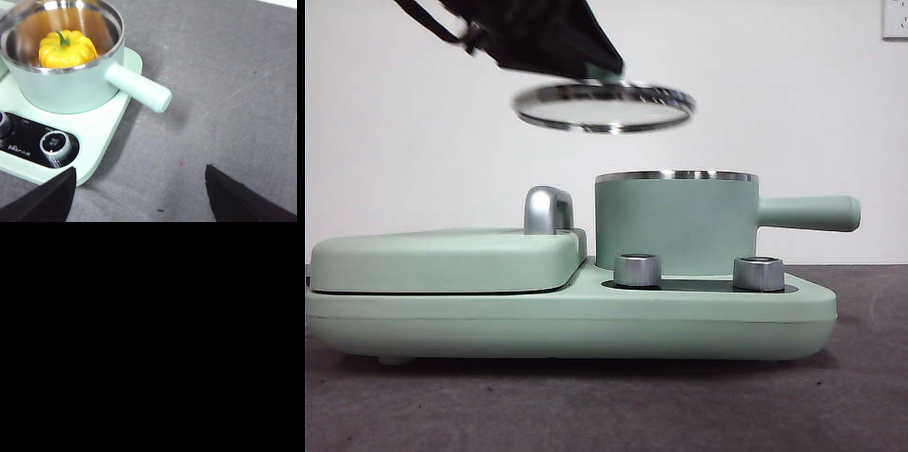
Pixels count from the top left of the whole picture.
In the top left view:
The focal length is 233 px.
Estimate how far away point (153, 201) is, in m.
0.319
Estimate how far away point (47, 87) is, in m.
0.277
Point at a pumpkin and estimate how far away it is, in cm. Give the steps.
Location: (68, 48)
Endpoints: (38, 53), (93, 45)
Size in pixels = sqrt((93 - 38)**2 + (53 - 45)**2) = 56 px
Real size ~ 7.6 cm
Depth = focal length * real size / size in pixels = 233 * 7.6 / 56 = 31.6 cm
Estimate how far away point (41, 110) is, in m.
0.324
